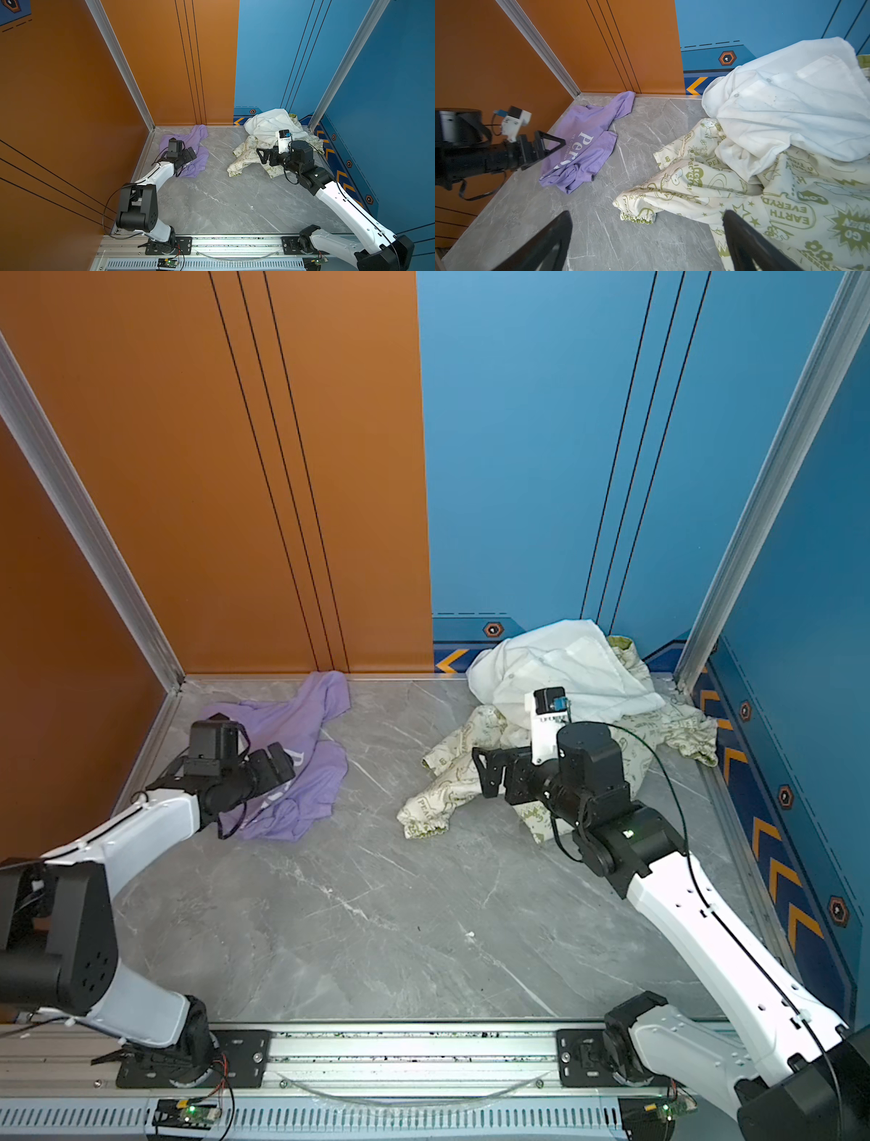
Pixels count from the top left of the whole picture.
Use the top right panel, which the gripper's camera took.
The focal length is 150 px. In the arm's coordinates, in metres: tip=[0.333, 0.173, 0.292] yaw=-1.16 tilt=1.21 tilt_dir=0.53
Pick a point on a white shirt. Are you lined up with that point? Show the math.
White shirt: pixel (788, 105)
Going straight down, the gripper lands at: (688, 255)
Gap right in the image ≈ 0.264 m
Gap up in the image ≈ 0.230 m
Image right, in the arm's axes = (cos(yaw), sin(yaw)) = (cos(-1.16), sin(-1.16)) = (0.399, -0.917)
Image up, in the arm's axes = (-sin(yaw), cos(yaw)) = (0.917, 0.399)
Move = gap right × image right + gap up × image up = 0.264 × (0.399, -0.917) + 0.230 × (0.917, 0.399) = (0.316, -0.150) m
Goal = tip + move = (0.333, 0.173) + (0.316, -0.150) = (0.649, 0.023) m
Distance to move = √(0.316² + (-0.150)²) = 0.350 m
Lined up (within 0.02 m)? 0.350 ≥ 0.02, so no
